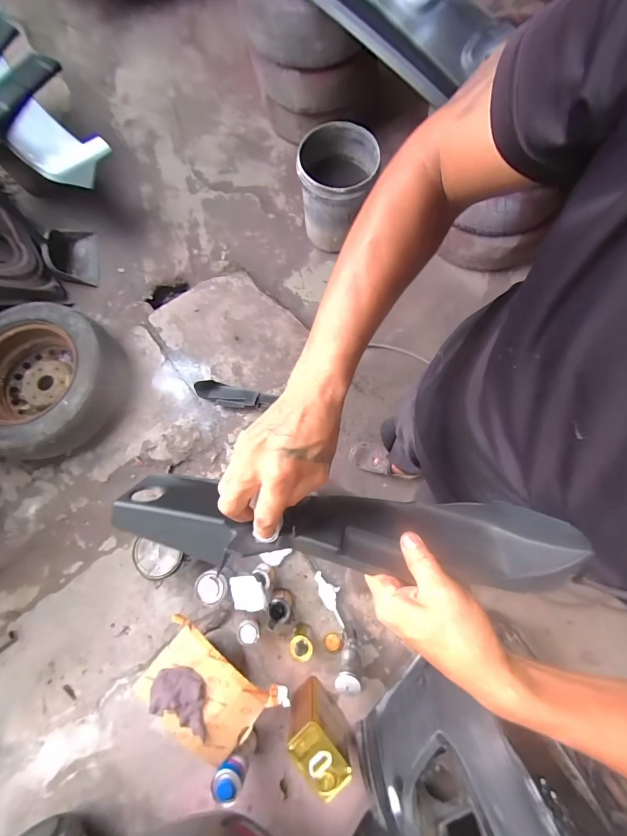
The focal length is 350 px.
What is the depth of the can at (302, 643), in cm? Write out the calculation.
Edge pixels: (301, 623), (301, 662)
Physical span ≈ 12.7 cm
Span in the image = 662 - 623 = 39 px
Distance = focal length × physical span / span in the image = 350 × 12.7 / 39 = 114.0 cm
